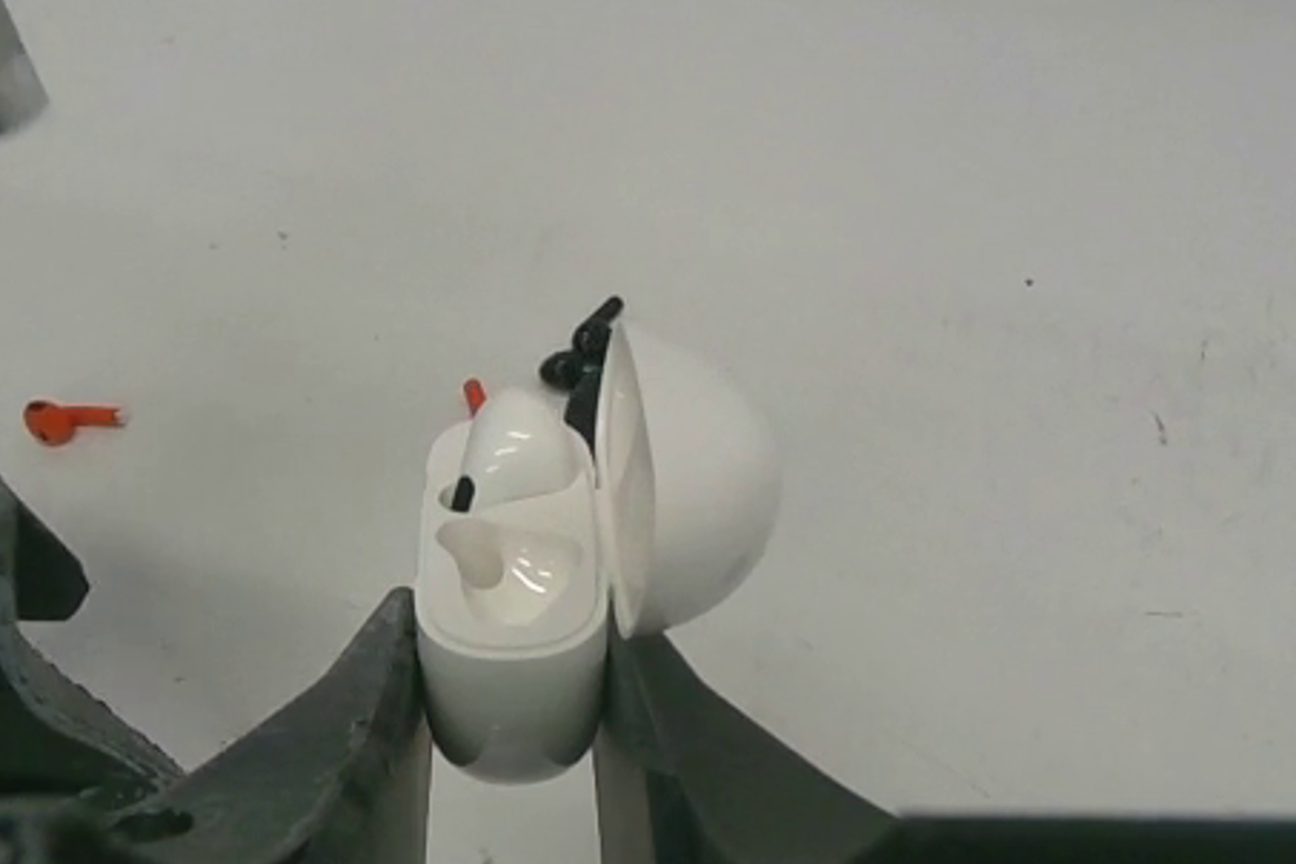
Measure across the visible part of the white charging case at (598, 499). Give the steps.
Real size ~ 4.6 cm
Edges: (426, 687), (719, 369)
Size in pixels = sqrt((719 - 426)**2 + (687 - 369)**2) = 432 px
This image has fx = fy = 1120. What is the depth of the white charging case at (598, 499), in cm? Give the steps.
Depth = focal length * real size / size in pixels = 1120 * 4.6 / 432 = 11.9 cm
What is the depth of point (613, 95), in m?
0.479
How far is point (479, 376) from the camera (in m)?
0.383
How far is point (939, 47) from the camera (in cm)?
48.2
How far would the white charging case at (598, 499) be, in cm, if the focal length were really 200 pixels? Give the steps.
Depth = focal length * real size / size in pixels = 200 * 4.6 / 432 = 2.1 cm
